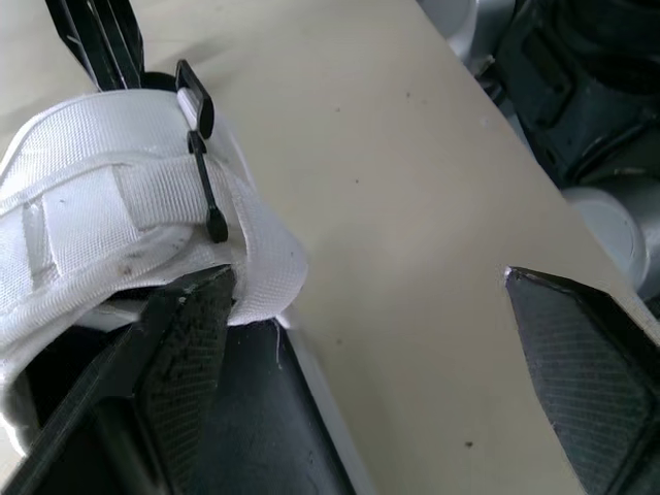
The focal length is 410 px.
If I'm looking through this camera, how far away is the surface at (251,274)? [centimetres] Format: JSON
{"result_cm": 10.8}
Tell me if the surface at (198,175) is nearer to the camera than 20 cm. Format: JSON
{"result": true}
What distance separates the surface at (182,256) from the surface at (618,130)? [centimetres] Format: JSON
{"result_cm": 31.7}
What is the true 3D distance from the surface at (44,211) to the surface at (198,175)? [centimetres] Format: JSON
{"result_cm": 3.9}
